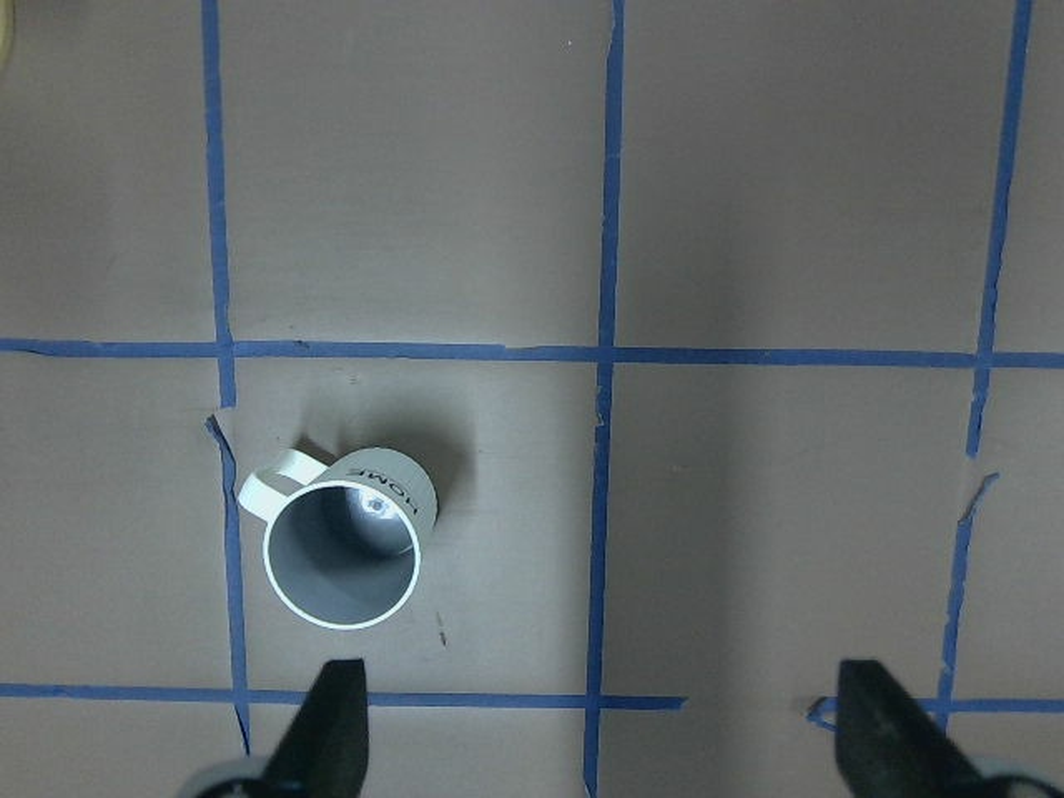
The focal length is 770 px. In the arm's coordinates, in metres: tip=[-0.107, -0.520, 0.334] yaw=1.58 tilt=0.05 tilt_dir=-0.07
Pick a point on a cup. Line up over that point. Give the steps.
Cup: pixel (349, 522)
Going straight down, the gripper lands at: (557, 409)
Gap right in the image ≈ -0.138 m
Gap up in the image ≈ -0.074 m
Image right, in the arm's axes = (cos(yaw), sin(yaw)) = (cos(1.58), sin(1.58)) = (-0.009, 1.000)
Image up, in the arm's axes = (-sin(yaw), cos(yaw)) = (-1.000, -0.009)
Move = gap right * image right + gap up * image up = -0.138 * (-0.009, 1.000) + (-0.074) * (-1.000, -0.009) = (0.075, -0.137) m
Goal = tip + move = (-0.107, -0.520) + (0.075, -0.137) = (-0.032, -0.657) m
Length of the move = sqrt(0.075^2 + (-0.137)^2) = 0.156 m
Lined up before the move (within 0.02 m)? 0.156 >= 0.02, so no
